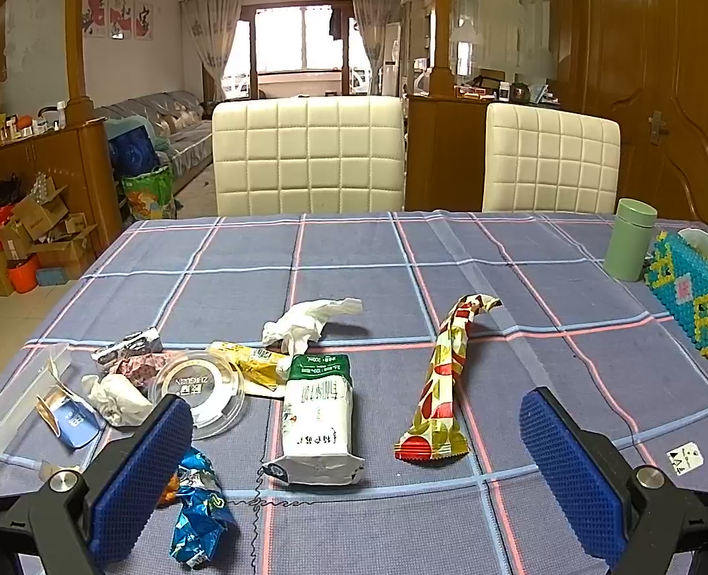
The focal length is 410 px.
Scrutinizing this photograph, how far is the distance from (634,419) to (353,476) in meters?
0.260

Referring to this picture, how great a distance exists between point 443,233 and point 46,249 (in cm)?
230.3

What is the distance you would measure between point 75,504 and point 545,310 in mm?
491

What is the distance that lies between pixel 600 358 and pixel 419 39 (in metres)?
5.064

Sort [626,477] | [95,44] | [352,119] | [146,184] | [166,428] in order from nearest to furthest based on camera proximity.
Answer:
[626,477] → [166,428] → [352,119] → [146,184] → [95,44]

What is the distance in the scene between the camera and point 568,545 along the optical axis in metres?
0.207

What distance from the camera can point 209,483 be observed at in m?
0.237

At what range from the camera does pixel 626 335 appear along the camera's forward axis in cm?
40.2

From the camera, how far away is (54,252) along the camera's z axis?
1.910 metres

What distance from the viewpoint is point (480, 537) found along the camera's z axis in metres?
0.224

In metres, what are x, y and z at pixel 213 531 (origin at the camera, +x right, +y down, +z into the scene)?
(-0.084, 0.147, 0.203)

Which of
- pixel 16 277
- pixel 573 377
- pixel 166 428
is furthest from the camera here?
pixel 16 277

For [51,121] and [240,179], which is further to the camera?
[51,121]

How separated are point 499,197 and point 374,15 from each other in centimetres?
516.9

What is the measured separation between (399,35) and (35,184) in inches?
189.16

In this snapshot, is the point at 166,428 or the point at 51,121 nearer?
the point at 166,428

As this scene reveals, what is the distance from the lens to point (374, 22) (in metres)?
4.736

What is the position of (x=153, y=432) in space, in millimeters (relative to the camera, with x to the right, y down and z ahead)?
(-49, 36, 88)

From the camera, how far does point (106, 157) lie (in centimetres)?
201.5

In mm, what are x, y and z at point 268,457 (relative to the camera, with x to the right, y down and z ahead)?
(-65, 128, 285)

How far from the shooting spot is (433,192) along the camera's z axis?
6.795 feet

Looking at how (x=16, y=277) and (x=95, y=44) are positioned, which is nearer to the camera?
(x=16, y=277)

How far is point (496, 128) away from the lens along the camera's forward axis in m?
0.818
